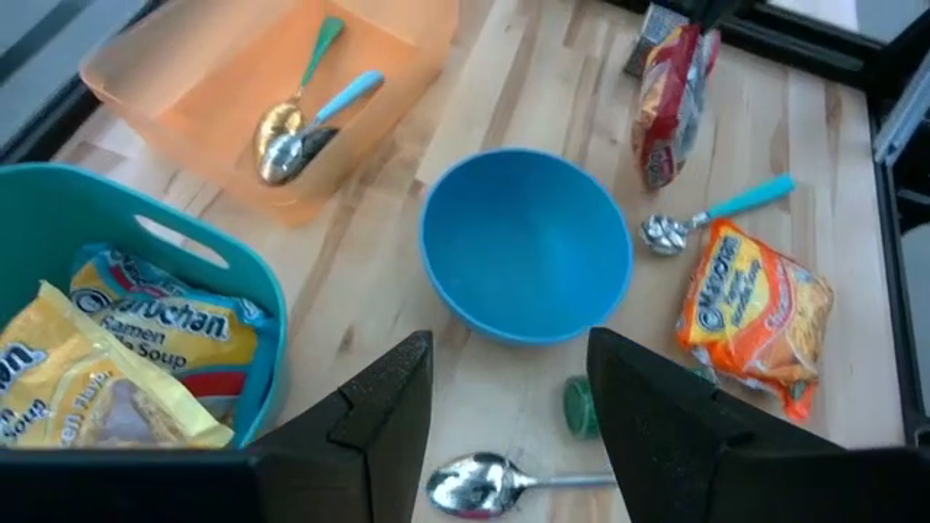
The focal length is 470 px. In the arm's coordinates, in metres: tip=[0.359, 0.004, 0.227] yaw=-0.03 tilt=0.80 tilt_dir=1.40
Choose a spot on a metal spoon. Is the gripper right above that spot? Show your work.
Metal spoon: pixel (475, 487)
Going straight down, the gripper lands at: (435, 441)
Gap right in the image ≈ 0.028 m
Gap up in the image ≈ -0.029 m
Image right, in the arm's axes = (cos(yaw), sin(yaw)) = (cos(-0.03), sin(-0.03)) = (1.000, -0.030)
Image up, in the arm's axes = (-sin(yaw), cos(yaw)) = (0.030, 1.000)
Move = gap right × image right + gap up × image up = 0.028 × (1.000, -0.030) + (-0.029) × (0.030, 1.000) = (0.027, -0.030) m
Target = tip + move = (0.359, 0.004) + (0.027, -0.030) = (0.386, -0.026) m
Length of the move = √(0.027² + (-0.030)²) = 0.040 m
Lined up (within 0.02 m)? 0.040 ≥ 0.02, so no
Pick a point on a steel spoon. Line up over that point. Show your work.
Steel spoon: pixel (288, 154)
Going straight down, the gripper lands at: (435, 441)
Gap right in the image ≈ -0.130 m
Gap up in the image ≈ 0.221 m
Image right, in the arm's axes = (cos(yaw), sin(yaw)) = (cos(-0.03), sin(-0.03)) = (1.000, -0.030)
Image up, in the arm's axes = (-sin(yaw), cos(yaw)) = (0.030, 1.000)
Move = gap right × image right + gap up × image up = -0.130 × (1.000, -0.030) + 0.221 × (0.030, 1.000) = (-0.123, 0.225) m
Target = tip + move = (0.359, 0.004) + (-0.123, 0.225) = (0.236, 0.229) m
Length of the move = √((-0.123)² + 0.225²) = 0.256 m
Already lined up (within 0.02 m)? 0.256 ≥ 0.02, so no
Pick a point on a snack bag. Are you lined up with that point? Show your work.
Snack bag: pixel (757, 302)
Going straight down, the gripper lands at: (435, 441)
Gap right in the image ≈ 0.247 m
Gap up in the image ≈ 0.100 m
Image right, in the arm's axes = (cos(yaw), sin(yaw)) = (cos(-0.03), sin(-0.03)) = (1.000, -0.030)
Image up, in the arm's axes = (-sin(yaw), cos(yaw)) = (0.030, 1.000)
Move = gap right × image right + gap up × image up = 0.247 × (1.000, -0.030) + 0.100 × (0.030, 1.000) = (0.250, 0.093) m
Target = tip + move = (0.359, 0.004) + (0.250, 0.093) = (0.609, 0.097) m
Length of the move = √(0.250² + 0.093²) = 0.267 m
Lined up (within 0.02 m)? 0.267 ≥ 0.02, so no
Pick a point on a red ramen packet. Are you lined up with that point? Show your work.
Red ramen packet: pixel (679, 63)
Going straight down, the gripper lands at: (435, 441)
Gap right in the image ≈ 0.161 m
Gap up in the image ≈ 0.248 m
Image right, in the arm's axes = (cos(yaw), sin(yaw)) = (cos(-0.03), sin(-0.03)) = (1.000, -0.030)
Image up, in the arm's axes = (-sin(yaw), cos(yaw)) = (0.030, 1.000)
Move = gap right × image right + gap up × image up = 0.161 × (1.000, -0.030) + 0.248 × (0.030, 1.000) = (0.168, 0.243) m
Target = tip + move = (0.359, 0.004) + (0.168, 0.243) = (0.527, 0.247) m
Length of the move = √(0.168² + 0.243²) = 0.295 m
Lined up (within 0.02 m)? 0.295 ≥ 0.02, so no
